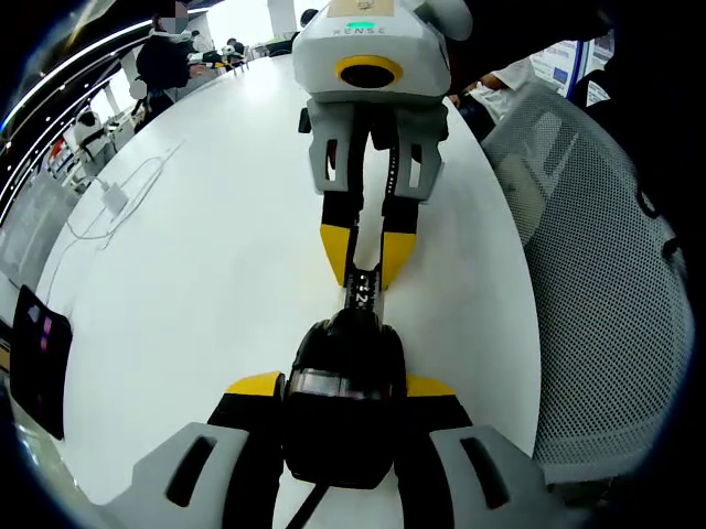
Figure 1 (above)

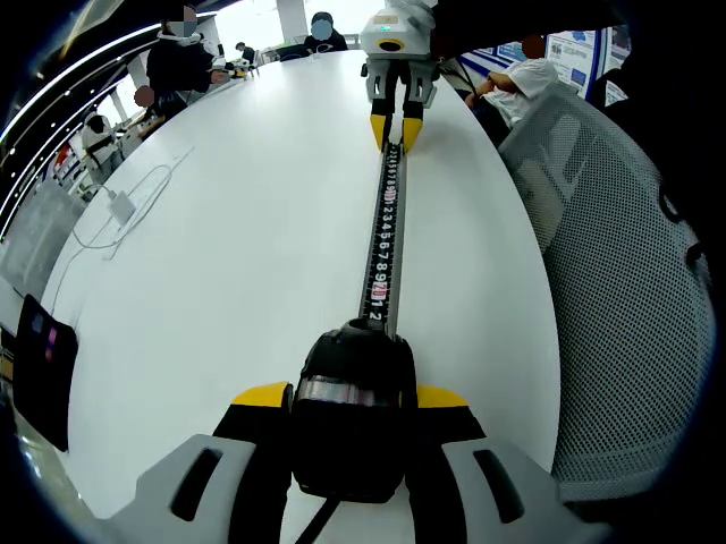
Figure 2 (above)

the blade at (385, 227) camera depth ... 20.5 centimeters
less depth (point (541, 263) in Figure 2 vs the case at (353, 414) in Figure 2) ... the case at (353, 414) in Figure 2
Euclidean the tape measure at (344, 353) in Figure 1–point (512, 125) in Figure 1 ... 36.4 centimeters
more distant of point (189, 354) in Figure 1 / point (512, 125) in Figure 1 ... point (512, 125) in Figure 1
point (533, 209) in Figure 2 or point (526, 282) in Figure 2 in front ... point (526, 282) in Figure 2
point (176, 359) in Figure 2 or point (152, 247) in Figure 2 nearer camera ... point (176, 359) in Figure 2
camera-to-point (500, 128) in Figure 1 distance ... 24.8 centimeters
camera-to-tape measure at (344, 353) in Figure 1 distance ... 7.8 centimeters
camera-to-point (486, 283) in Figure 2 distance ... 17.8 centimeters
